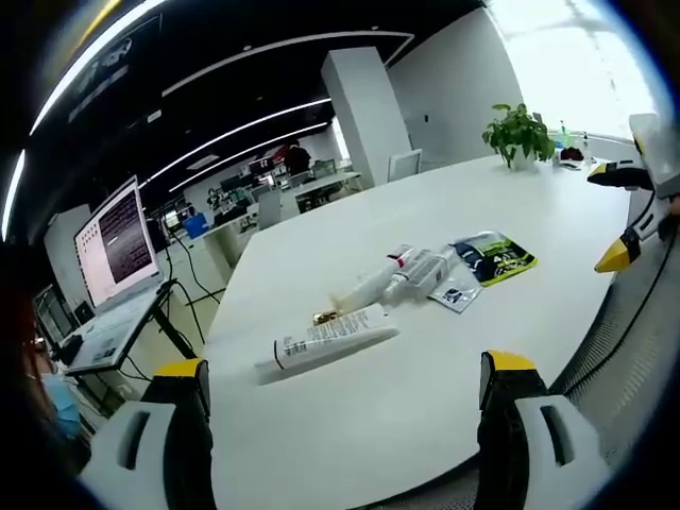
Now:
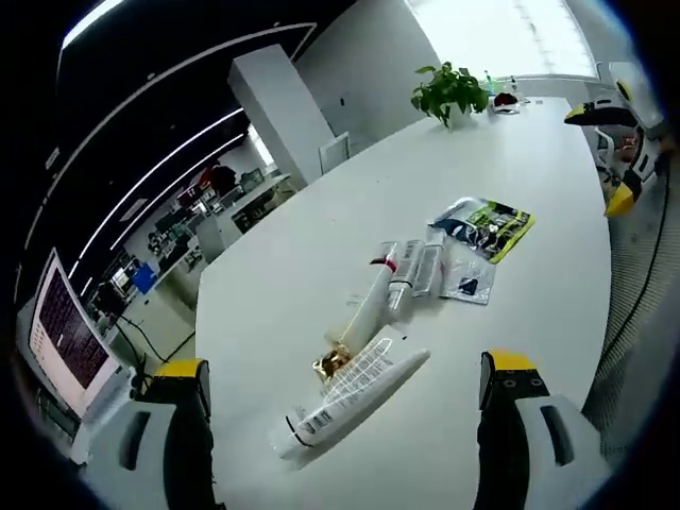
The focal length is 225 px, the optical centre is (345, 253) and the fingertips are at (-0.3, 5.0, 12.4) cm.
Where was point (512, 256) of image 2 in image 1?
[502, 285]
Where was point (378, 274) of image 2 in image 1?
[387, 265]
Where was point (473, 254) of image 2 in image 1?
[470, 274]
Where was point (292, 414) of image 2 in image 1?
[280, 340]
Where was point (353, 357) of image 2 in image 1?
[342, 315]
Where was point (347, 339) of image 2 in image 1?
[344, 302]
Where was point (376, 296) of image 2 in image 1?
[379, 280]
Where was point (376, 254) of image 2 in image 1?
[394, 251]
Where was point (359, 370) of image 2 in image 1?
[342, 325]
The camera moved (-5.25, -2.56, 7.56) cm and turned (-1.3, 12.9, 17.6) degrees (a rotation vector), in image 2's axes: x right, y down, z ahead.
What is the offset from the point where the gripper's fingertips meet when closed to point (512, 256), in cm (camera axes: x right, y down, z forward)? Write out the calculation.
Same point in image 1: (502, 285)
Lens distortion: too large to triangulate
Estimated depth ≈ 23.2 cm
Right of the camera ≈ 21.7 cm
Down from the camera ≈ 0.4 cm
Offset = (right, down, depth) - fingertips = (21.7, 0.4, 23.2) - (-0.3, 5.0, 12.4) = (22.0, -4.6, 10.8) cm
Would the fingertips close on that exact spot? no
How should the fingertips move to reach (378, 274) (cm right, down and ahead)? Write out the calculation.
Same point in image 1: (387, 265)
Lens distortion: small
Without the rotation = (387, 265) rotated by (1.3, -12.9, -17.6) degrees = (337, 254)
Parallax in x = 337 - 378 = -41 px
Pixels from centre = 337 - 345 = -8 px
Depth = (focal length * move right - pixels from centre * move ahead) / parallax = (225 * (-5.25) - (-8) * 7.56) / (-41) = (-1181.25 - (-60.48)) / (-41) = -1120.77 / (-41) = 27.3 cm
Right of the camera = (x - centre x) * depth / focal length = (378 - 345) * 27.3 / 225 = 4.0 cm
Down from the camera = (y - centre y) * depth / focal length = (274 - 253) * 27.3 / 225 = 2.5 cm
Offset = (right, down, depth) - fingertips = (4.0, 2.5, 27.3) - (-0.3, 5.0, 12.4) = (4.3, -2.5, 14.9) cm
Would the fingertips close on that exact spot? no
